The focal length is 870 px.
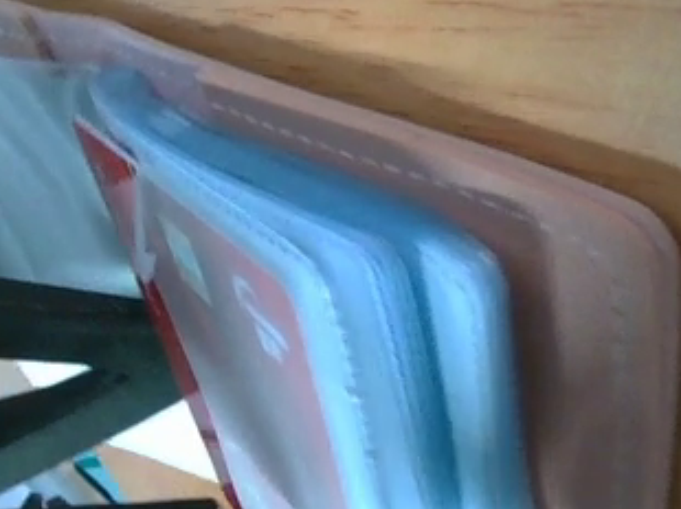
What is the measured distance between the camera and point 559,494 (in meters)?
0.08

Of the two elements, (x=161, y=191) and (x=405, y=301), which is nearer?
(x=405, y=301)

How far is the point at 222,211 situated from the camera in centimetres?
9.0

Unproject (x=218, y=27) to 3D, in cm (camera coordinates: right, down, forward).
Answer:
(-1.3, -2.5, 10.1)

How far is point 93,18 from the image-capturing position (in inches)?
4.75

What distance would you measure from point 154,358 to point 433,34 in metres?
0.09

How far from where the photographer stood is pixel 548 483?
0.08 m

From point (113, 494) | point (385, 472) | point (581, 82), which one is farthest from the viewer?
point (113, 494)

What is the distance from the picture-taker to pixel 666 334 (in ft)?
0.22

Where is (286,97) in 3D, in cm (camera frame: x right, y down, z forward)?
(-0.5, -1.6, 9.3)

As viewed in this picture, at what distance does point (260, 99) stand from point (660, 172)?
4.7 centimetres

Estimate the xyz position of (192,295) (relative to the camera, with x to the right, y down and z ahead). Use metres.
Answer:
(-0.019, 0.005, 0.114)

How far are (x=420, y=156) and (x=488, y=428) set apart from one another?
0.03 metres

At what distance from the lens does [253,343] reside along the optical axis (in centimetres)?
10.2

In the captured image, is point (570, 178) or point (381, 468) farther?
point (381, 468)

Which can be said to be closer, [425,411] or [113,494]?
[425,411]

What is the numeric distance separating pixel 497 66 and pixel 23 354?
0.10 meters

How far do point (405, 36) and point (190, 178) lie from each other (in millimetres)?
30

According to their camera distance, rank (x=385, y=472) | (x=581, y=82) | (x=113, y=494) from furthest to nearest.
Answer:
(x=113, y=494)
(x=385, y=472)
(x=581, y=82)

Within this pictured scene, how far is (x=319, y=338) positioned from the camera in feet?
0.28

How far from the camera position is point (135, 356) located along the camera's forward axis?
148 mm

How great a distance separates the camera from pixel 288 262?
8.2 centimetres
